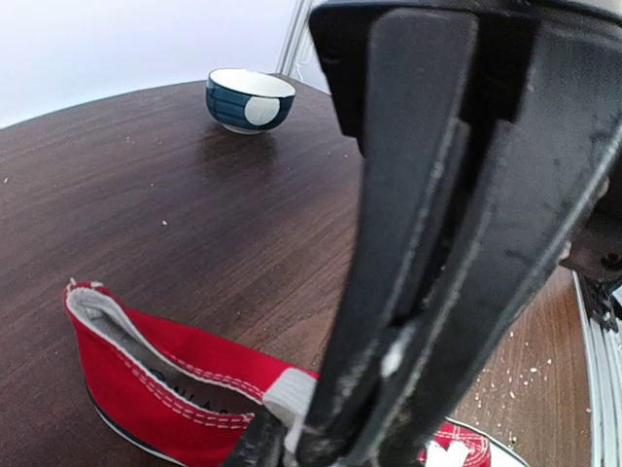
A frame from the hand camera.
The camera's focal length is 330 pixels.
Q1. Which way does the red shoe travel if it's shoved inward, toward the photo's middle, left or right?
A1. right

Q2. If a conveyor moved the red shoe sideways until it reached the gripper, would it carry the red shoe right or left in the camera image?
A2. right

